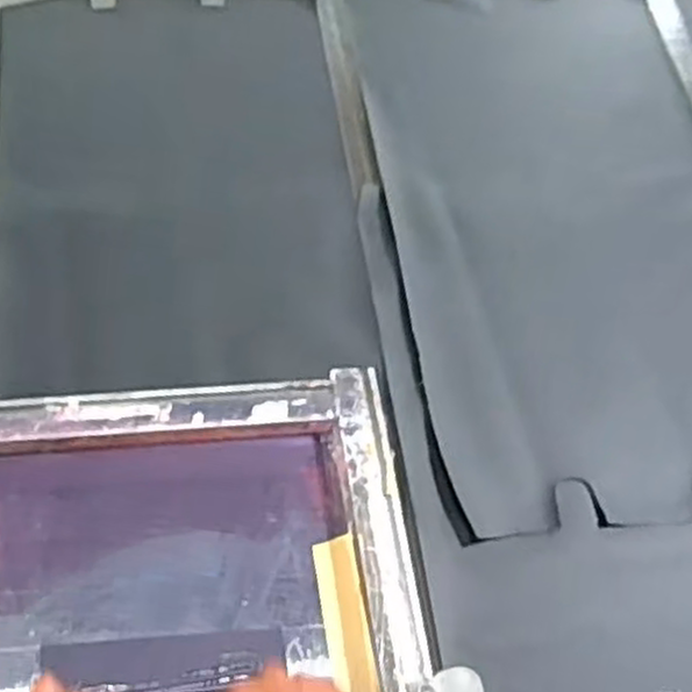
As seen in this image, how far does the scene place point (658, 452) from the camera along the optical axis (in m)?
0.825

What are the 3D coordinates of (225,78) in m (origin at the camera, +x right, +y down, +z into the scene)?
(-0.138, -0.286, 1.022)

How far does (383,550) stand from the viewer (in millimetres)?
702

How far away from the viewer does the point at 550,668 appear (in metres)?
0.697

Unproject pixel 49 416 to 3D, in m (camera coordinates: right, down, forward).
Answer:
(-0.253, 0.059, 0.724)

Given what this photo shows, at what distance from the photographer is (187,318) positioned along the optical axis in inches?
33.64

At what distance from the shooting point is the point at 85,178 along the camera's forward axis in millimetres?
912

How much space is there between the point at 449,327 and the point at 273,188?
0.783 ft

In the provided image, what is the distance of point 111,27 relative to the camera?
104.2cm

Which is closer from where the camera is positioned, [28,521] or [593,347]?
[28,521]

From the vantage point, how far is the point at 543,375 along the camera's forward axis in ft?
2.798

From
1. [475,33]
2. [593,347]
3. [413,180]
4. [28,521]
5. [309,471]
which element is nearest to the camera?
[28,521]

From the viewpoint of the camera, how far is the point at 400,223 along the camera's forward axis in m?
0.938

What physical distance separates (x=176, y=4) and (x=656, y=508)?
2.515ft

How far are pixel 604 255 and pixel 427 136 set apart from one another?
23.5 cm

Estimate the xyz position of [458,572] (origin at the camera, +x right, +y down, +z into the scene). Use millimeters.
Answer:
(93, 189, 726)

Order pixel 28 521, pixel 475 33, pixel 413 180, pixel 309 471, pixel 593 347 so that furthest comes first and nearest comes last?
pixel 475 33 > pixel 413 180 > pixel 593 347 > pixel 309 471 > pixel 28 521

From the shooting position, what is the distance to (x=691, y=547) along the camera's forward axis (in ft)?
2.554

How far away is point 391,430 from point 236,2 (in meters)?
0.586

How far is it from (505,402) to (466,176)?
276 mm

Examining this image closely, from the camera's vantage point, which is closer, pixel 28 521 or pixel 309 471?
pixel 28 521

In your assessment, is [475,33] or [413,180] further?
[475,33]

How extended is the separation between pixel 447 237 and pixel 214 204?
23.7 centimetres
